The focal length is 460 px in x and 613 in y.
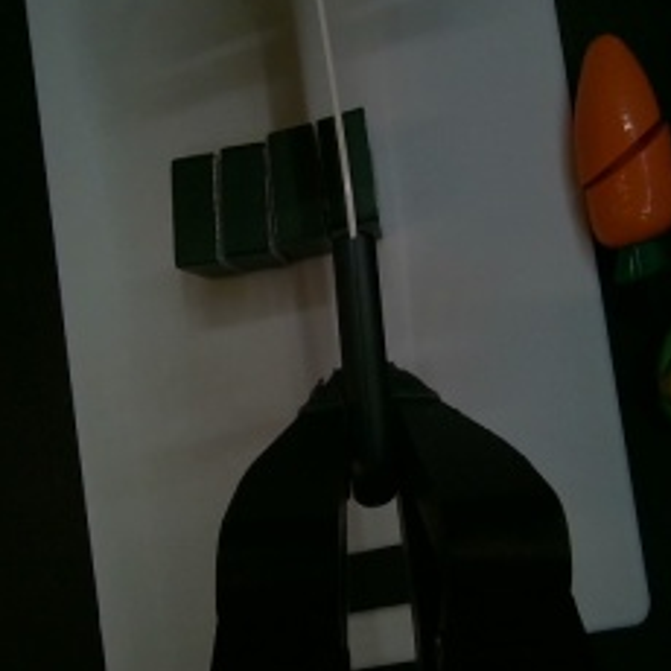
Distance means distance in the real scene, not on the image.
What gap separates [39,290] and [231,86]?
0.429 ft

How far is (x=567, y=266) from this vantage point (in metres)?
0.210

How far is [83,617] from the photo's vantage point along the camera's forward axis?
23.5 centimetres

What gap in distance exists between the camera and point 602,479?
0.205 m

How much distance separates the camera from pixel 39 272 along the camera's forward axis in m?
0.245

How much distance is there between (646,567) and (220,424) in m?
0.204

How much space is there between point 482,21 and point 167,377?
0.203 metres

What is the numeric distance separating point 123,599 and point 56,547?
42mm

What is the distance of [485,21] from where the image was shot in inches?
8.53

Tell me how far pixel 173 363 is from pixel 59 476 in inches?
3.01

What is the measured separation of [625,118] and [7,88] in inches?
12.19

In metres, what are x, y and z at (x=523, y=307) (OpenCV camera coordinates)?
(0.088, -0.010, 0.211)

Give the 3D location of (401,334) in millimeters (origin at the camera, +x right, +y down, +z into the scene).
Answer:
(31, -1, 219)

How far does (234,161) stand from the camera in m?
0.195

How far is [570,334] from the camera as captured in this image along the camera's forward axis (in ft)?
0.684

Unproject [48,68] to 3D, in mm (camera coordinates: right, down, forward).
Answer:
(-154, -107, 246)

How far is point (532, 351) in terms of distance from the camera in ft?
0.690

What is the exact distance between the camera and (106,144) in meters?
0.240
